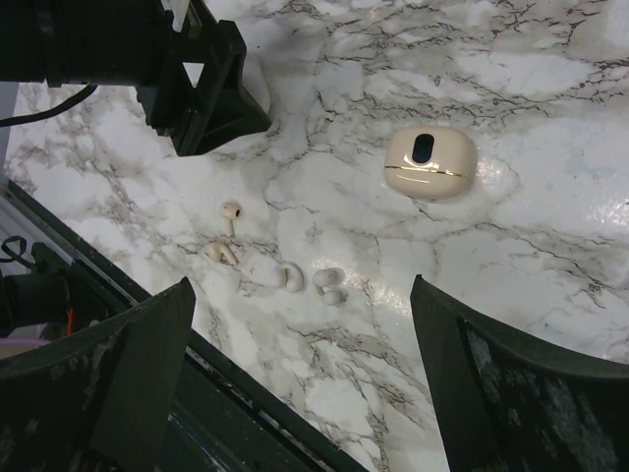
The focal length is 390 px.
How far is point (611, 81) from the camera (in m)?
0.210
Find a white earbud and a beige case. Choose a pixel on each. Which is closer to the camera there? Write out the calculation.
White earbud: at (287, 275), depth ≈ 31.9 cm
Beige case: at (446, 176), depth ≈ 23.3 cm
Compare the depths: 23.3 < 31.9
Closer to the camera: beige case
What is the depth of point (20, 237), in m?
0.549
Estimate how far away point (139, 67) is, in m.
0.227
